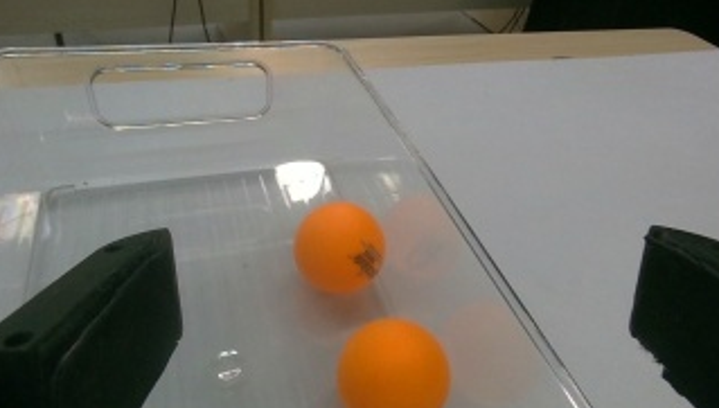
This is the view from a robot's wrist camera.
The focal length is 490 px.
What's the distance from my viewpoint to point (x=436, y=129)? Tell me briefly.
13.7 inches from the camera.
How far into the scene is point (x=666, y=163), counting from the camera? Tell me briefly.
Roughly 14.0 inches from the viewpoint.
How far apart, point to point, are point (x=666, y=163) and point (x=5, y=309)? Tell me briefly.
About 16.1 inches.
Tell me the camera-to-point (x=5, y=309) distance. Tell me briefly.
Estimated at 8.0 inches.
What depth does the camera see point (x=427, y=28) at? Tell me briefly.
Around 65.1 inches.
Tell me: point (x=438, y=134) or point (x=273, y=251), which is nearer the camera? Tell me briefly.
Point (x=273, y=251).
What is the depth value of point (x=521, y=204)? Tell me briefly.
11.8 inches or so.
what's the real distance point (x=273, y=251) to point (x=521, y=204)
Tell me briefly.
Close to 6.1 inches.
